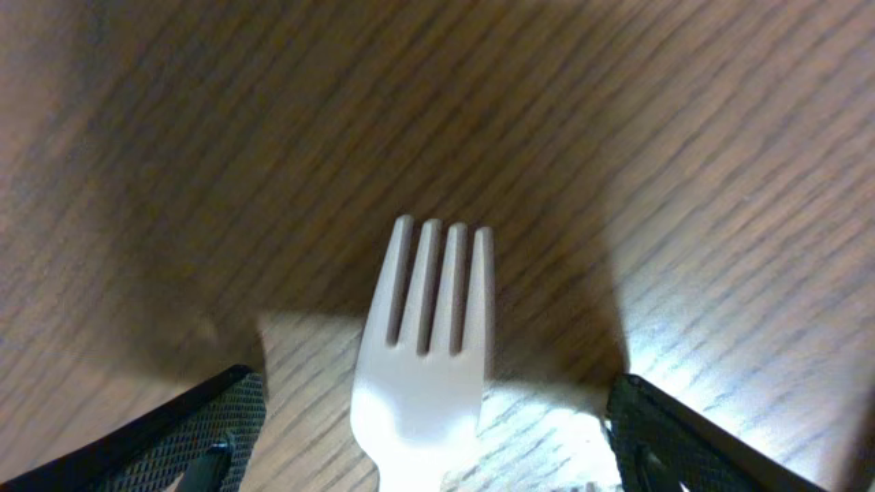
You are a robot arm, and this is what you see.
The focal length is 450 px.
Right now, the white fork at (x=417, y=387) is 1 centimeter from the gripper tips.
